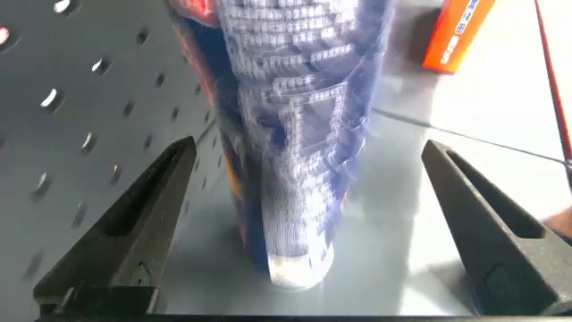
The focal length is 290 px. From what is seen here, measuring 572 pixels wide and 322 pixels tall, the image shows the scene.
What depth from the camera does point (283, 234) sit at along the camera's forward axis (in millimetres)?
129

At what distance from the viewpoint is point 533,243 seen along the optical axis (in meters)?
0.075

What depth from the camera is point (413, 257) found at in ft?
0.671

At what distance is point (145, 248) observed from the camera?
8.2 centimetres

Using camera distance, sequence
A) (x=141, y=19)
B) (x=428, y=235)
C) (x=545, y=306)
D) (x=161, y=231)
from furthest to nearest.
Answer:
(x=428, y=235) > (x=141, y=19) > (x=161, y=231) > (x=545, y=306)

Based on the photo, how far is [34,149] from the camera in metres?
0.105

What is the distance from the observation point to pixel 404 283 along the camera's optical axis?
0.193 metres

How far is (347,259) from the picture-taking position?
202 millimetres

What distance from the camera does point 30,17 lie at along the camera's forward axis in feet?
0.302

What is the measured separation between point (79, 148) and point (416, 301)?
0.205 metres

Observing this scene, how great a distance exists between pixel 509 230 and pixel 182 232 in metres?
0.187

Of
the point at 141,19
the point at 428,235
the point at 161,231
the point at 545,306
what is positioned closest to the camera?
the point at 545,306

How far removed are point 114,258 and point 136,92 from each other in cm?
9.6

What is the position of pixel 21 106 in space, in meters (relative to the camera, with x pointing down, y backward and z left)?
(-0.019, -0.098, 0.089)

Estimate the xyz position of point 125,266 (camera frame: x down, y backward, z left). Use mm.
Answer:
(25, -72, 40)

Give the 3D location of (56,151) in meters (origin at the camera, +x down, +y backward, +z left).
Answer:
(-0.005, -0.113, 0.090)

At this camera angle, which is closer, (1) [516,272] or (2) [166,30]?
(1) [516,272]

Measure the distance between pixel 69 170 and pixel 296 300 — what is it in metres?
0.143

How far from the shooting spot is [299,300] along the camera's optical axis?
0.602 ft

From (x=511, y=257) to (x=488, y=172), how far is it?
21.7 cm

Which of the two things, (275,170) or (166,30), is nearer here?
(275,170)

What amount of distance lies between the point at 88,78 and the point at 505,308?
161mm

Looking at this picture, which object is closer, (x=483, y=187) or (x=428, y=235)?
(x=483, y=187)
